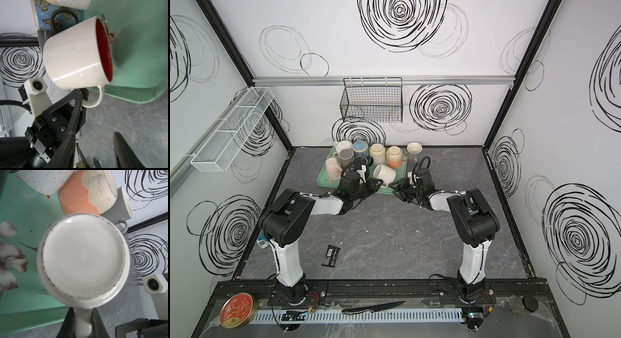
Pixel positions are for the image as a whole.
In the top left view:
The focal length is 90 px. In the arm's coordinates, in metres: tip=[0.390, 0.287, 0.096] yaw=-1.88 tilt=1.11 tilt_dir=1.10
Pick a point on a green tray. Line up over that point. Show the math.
Green tray: pixel (144, 58)
Where the gripper would land: (149, 113)
Offset right in the picture: about -0.015 m
Offset up in the picture: about 0.070 m
Picture right, in the arm's axes = (cos(yaw), sin(yaw)) = (cos(-1.88), sin(-1.88)) = (-0.304, -0.953)
Picture up, in the arm's axes = (-sin(yaw), cos(yaw)) = (0.953, -0.304)
Move = offset right * picture right + offset up * picture up = -0.015 * (-0.304, -0.953) + 0.070 * (0.953, -0.304) = (0.071, -0.007) m
Goal = tip + move = (0.390, 0.287) + (0.071, -0.007) = (0.461, 0.280) m
Distance to move = sqrt(0.071^2 + (-0.007)^2) = 0.071 m
Lined up before the move (within 0.02 m)? 0.071 >= 0.02, so no
